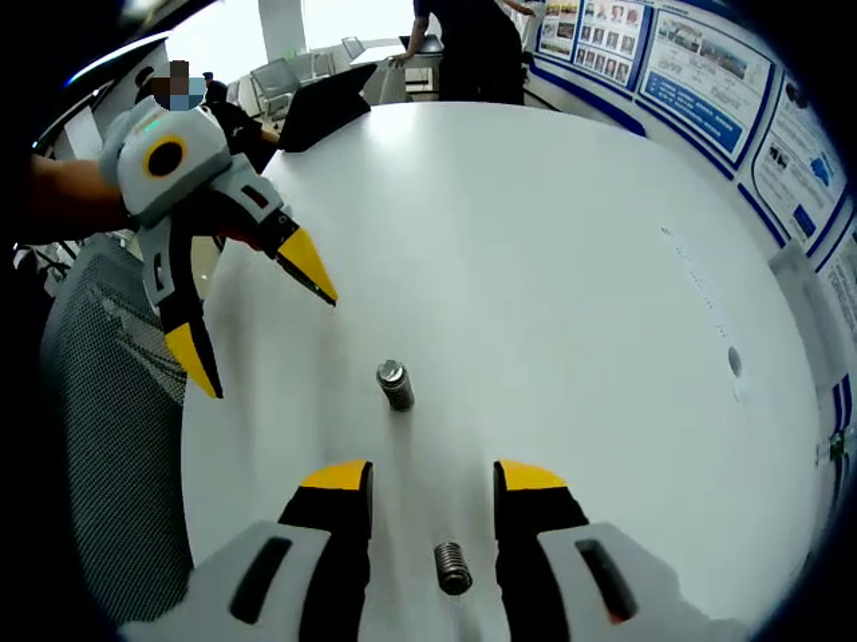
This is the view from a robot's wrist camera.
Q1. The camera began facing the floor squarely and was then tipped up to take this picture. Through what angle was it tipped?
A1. About 30°

